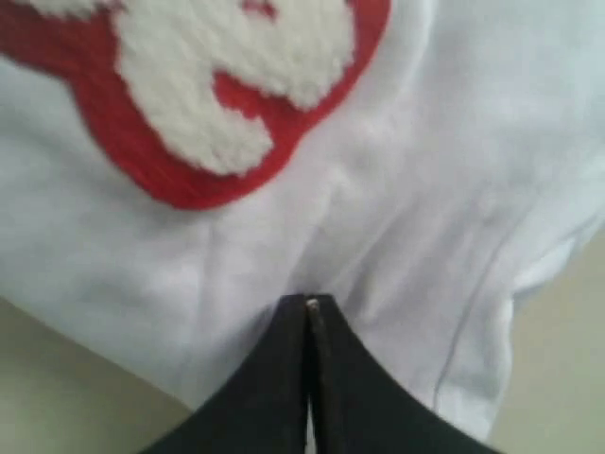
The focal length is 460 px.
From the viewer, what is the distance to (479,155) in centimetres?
12.6

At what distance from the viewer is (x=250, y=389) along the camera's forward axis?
7.5cm

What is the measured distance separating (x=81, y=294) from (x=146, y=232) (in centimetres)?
1.9

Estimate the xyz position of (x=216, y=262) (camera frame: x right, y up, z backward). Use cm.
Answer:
(-1.9, -1.3, -10.7)

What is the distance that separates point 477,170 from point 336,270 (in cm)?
4.7

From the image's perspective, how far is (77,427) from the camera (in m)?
0.113

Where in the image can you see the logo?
[190, 94]

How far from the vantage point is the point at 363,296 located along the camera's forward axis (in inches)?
4.93

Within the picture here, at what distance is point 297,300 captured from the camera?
0.111 meters

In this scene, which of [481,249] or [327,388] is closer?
[327,388]

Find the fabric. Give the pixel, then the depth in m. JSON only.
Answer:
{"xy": [424, 190], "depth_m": 0.125}

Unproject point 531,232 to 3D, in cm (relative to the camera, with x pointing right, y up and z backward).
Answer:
(6.7, -0.8, -13.6)

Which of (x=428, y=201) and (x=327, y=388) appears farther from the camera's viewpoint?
(x=428, y=201)

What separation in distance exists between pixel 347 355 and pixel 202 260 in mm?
40

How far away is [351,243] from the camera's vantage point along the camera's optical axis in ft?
0.396

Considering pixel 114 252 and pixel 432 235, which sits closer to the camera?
pixel 114 252

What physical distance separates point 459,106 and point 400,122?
1.7cm

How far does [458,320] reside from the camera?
0.442 ft

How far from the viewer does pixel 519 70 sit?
0.125 metres
